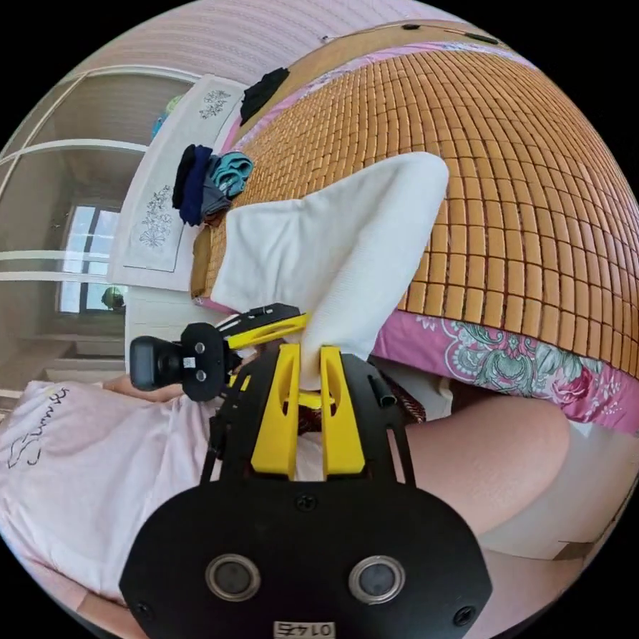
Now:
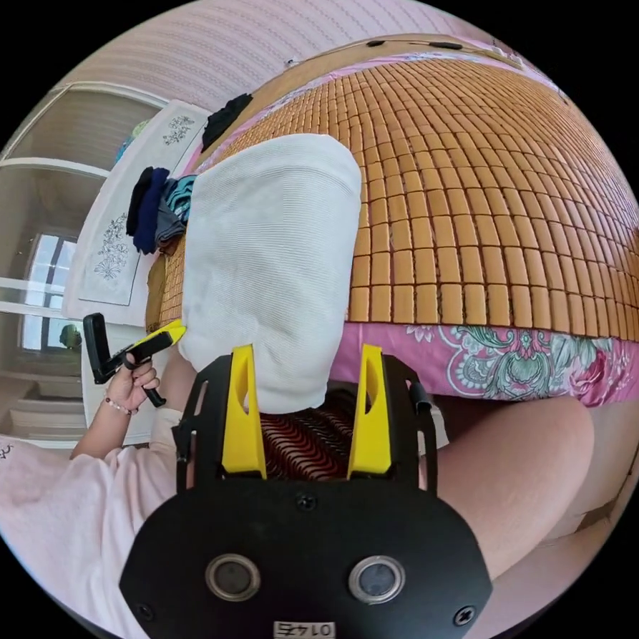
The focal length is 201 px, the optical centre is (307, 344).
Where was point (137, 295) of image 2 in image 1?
[182, 261]
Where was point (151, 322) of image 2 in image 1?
[196, 288]
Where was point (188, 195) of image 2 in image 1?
[233, 172]
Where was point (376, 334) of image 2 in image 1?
[393, 318]
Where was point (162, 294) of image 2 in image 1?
[207, 263]
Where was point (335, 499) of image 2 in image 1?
on the gripper
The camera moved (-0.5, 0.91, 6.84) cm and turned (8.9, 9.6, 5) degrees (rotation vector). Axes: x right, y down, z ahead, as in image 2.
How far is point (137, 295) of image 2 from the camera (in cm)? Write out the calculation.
Match in image 1: (182, 261)
Lens distortion: too large to triangulate
Depth: about 95.7 cm
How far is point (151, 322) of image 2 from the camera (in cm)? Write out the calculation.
Match in image 1: (196, 288)
Lens distortion: too large to triangulate
Depth: about 80.3 cm
